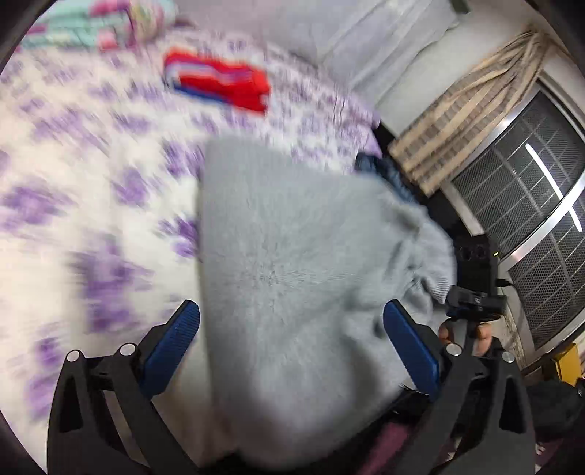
Operator: Which one is deeper in the image, the spot at pixel <182, 298> or the spot at pixel <212, 95>?
Robot: The spot at pixel <212, 95>, it's more distant.
Operator: Say which is more distant from the camera: the spot at pixel <248, 103> or the spot at pixel <188, 150>.
Robot: The spot at pixel <248, 103> is the more distant one.
Operator: Determine the additional camera distance of the spot at pixel <402, 79> over the spot at pixel <151, 252>. Report lengths in cm.
Robot: 73.6 centimeters farther.
